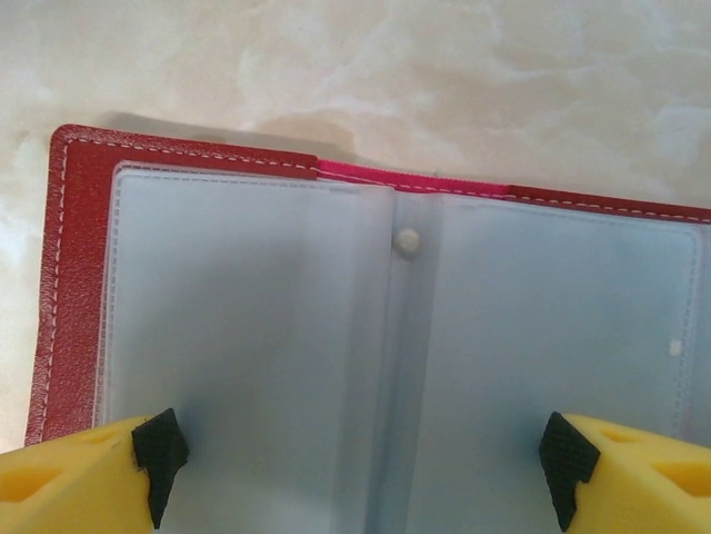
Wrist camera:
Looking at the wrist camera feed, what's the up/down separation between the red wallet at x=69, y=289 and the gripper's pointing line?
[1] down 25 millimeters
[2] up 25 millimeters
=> 2
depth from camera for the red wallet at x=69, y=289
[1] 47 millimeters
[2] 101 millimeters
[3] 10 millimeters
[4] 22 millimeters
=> 2
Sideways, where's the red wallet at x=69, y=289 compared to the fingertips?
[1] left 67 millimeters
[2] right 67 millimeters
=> 1
